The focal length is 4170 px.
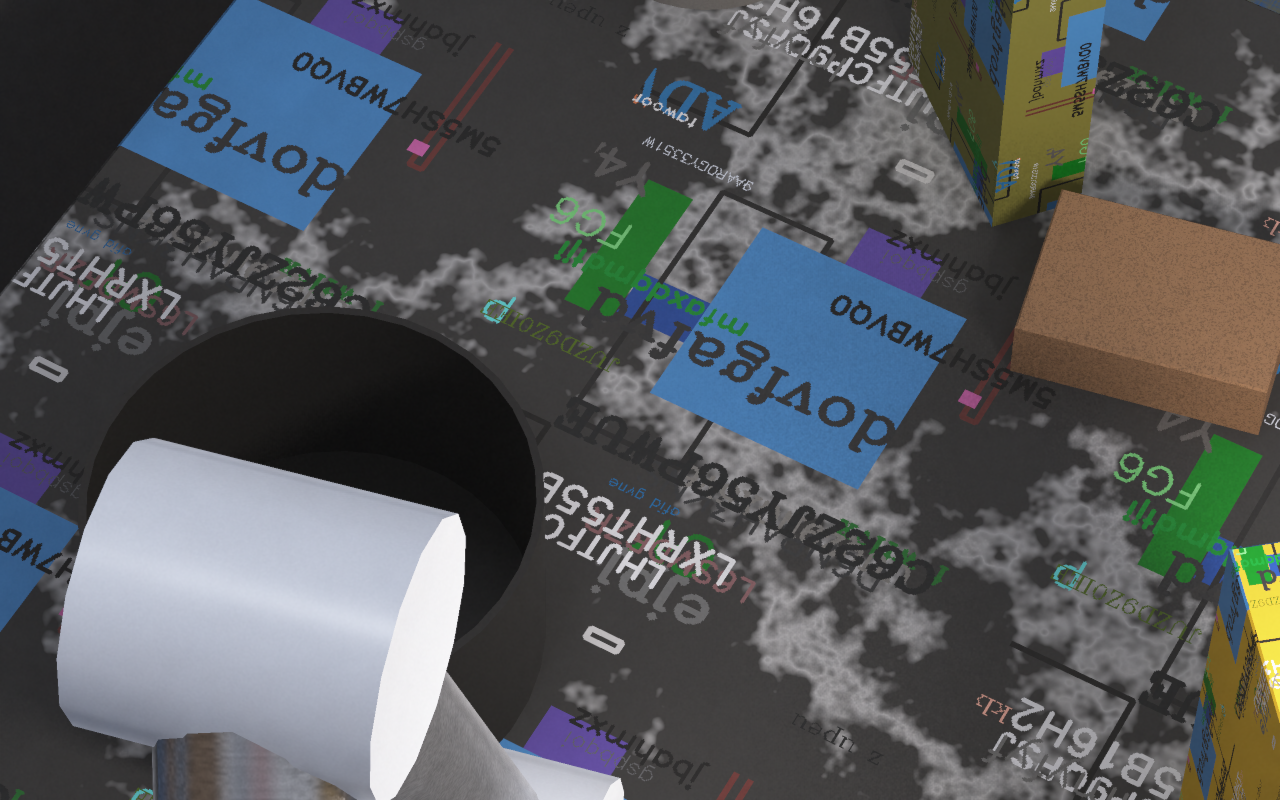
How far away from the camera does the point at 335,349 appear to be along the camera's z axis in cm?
158.3

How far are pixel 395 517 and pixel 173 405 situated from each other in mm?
609

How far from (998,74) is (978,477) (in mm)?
157

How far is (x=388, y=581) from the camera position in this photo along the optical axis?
37.77 inches

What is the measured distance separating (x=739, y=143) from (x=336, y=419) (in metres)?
0.222

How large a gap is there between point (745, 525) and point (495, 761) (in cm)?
44.7

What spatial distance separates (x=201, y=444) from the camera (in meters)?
1.604

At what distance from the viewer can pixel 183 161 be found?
1.723 meters

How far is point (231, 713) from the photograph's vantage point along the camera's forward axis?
966mm

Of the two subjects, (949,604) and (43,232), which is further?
(43,232)

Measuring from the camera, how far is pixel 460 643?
58.39 inches

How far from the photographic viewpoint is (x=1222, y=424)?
1.642 metres

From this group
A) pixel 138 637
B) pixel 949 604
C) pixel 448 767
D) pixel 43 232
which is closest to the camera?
pixel 138 637

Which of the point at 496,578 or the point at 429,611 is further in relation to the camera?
the point at 496,578

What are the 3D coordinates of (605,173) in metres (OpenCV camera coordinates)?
(-0.014, -0.093, 1.717)

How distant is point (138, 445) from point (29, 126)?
95.8 cm

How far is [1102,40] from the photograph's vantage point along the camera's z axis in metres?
1.753

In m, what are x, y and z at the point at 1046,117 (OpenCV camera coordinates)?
(0.161, -0.112, 1.648)

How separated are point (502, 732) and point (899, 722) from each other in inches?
5.89

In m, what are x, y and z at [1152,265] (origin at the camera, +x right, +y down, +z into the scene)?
(0.203, -0.053, 1.649)

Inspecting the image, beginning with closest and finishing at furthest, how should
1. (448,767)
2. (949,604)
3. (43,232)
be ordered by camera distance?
(448,767), (949,604), (43,232)

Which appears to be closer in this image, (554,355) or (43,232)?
(554,355)

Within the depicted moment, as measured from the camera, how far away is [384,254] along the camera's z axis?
1.695 m
